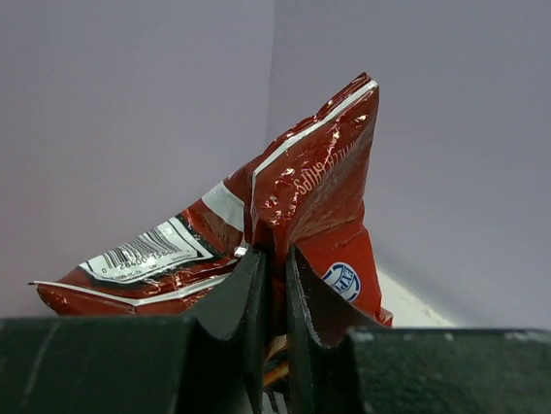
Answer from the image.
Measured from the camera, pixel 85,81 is 50 centimeters away.
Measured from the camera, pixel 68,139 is 53 centimeters away.
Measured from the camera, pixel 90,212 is 62 centimeters away.
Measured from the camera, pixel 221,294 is 9 centimeters away.
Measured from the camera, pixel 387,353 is 3 centimeters away.
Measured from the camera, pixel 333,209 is 15 centimeters away.
